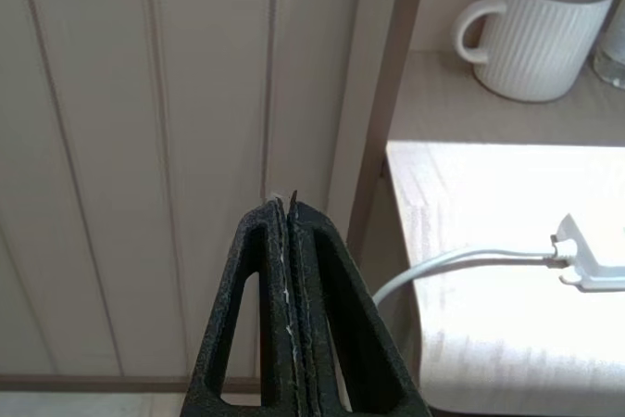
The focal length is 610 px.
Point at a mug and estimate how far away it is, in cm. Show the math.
Position in the image: (532, 53)
Edges: (481, 0), (588, 53)
Apparent size = √((588 − 481)² + (53 − 0)²) = 119 px
Real size ≈ 10.1 cm
Distance = focal length × real size ÷ apparent size = 610 × 10.1 ÷ 119 = 51.8 cm
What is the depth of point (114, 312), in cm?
96.0
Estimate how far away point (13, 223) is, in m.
0.817
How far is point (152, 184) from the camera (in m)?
0.770
